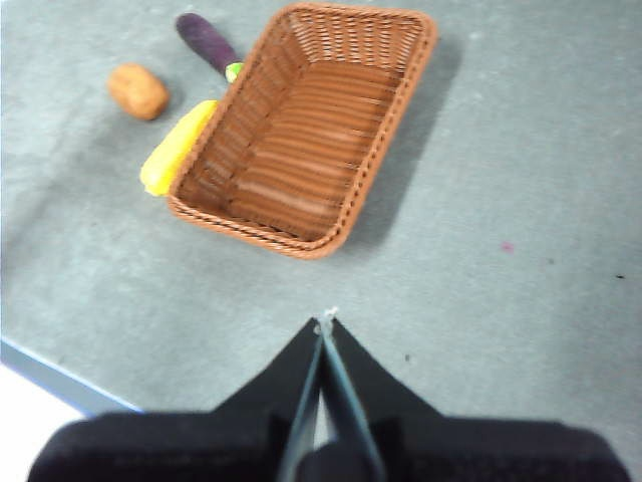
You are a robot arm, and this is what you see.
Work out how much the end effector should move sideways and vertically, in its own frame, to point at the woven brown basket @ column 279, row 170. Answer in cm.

In the end effector's frame, pointing the fingers straight at the woven brown basket @ column 279, row 170 calls for a shift of 5.4 cm to the left and 3.7 cm down.

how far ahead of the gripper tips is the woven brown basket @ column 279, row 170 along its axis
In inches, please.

Around 15.0 in to go.

